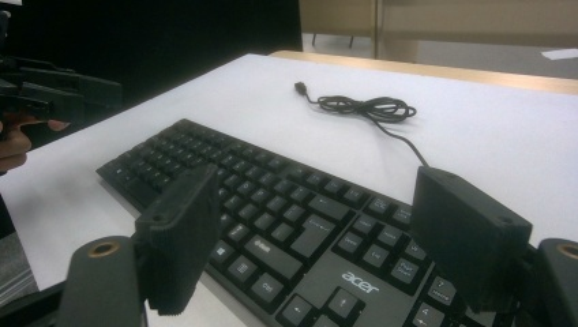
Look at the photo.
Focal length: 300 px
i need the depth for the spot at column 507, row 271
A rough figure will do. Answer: That's 7 cm.
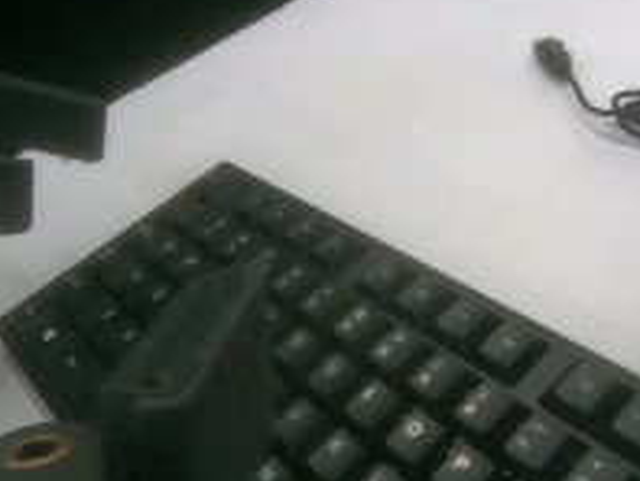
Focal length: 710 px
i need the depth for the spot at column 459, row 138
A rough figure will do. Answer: That's 35 cm.
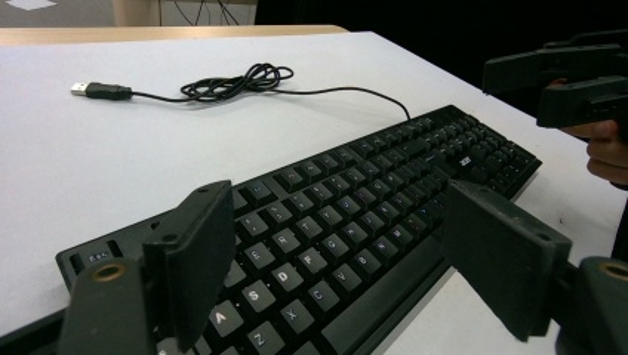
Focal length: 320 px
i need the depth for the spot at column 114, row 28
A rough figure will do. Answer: That's 43 cm.
